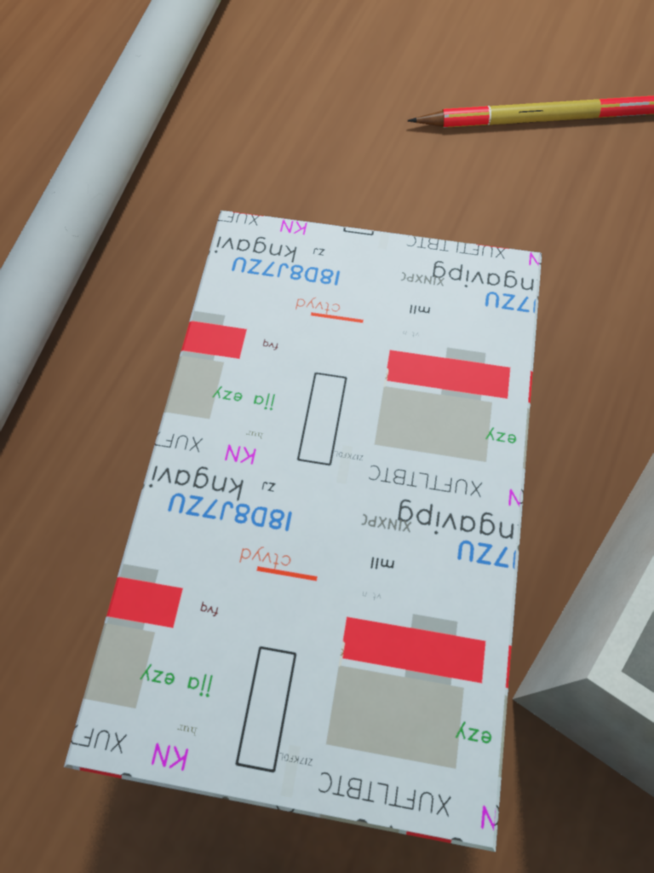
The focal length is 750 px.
what is distance between the box at [329, 535] and the point at [82, 683]
Answer: 0.105 m
Q: distance between the point at [561, 177] and the point at [218, 171]?
Answer: 0.142 m
Could you figure out which of the point at [218, 171] and the point at [420, 407] is farther away?
Answer: the point at [218, 171]
quick check: the point at [98, 319] or the box at [329, 535] closer to cam?
Answer: the box at [329, 535]
Check whether the distance from the camera to the point at [82, 683] exceeds 0.4 m. Write 1 for yes and 0 for no.
Answer: 0
Distance of the point at [124, 25] from the lens?
Answer: 0.345 m
